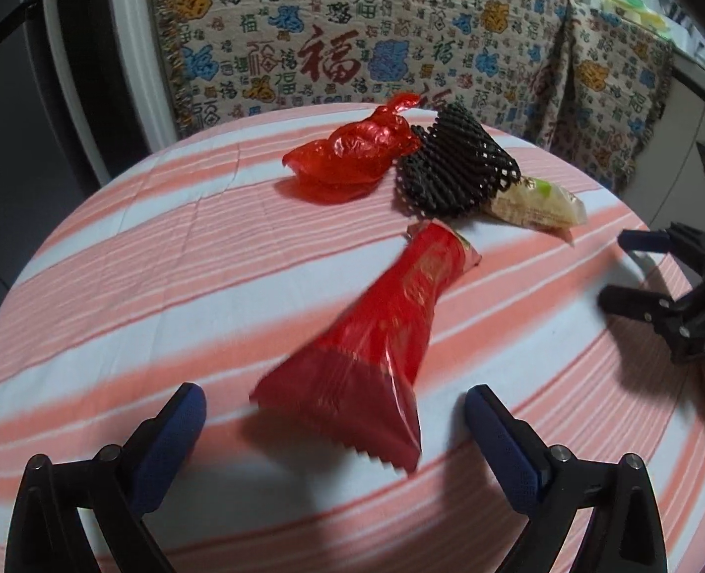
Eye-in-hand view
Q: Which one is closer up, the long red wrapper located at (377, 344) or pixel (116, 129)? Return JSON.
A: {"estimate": "long red wrapper located at (377, 344)"}
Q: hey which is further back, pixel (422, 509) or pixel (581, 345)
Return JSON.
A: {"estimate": "pixel (581, 345)"}
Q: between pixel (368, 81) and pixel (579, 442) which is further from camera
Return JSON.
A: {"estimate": "pixel (368, 81)"}
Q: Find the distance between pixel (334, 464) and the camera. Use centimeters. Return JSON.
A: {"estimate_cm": 9}
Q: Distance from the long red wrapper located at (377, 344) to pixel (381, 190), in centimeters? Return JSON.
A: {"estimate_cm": 14}
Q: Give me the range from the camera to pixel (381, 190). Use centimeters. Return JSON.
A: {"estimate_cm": 19}
